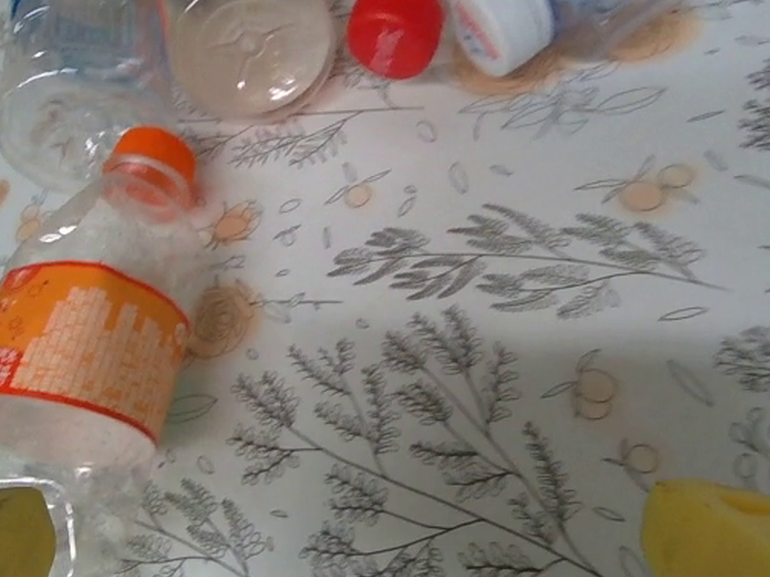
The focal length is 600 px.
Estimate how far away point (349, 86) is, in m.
0.234
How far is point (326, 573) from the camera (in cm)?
15.6
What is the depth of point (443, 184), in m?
0.199
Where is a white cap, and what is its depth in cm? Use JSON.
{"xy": [504, 14], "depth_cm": 17.4}
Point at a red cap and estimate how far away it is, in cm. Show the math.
Position in the image: (394, 25)
Opposite edges: (350, 12), (438, 41)
Size in the image = sqrt((438 - 350)^2 + (41 - 12)^2) = 93 px
Real size ≈ 2.9 cm
Depth = focal length * real size / size in the image = 600 * 2.9 / 93 = 18.7 cm
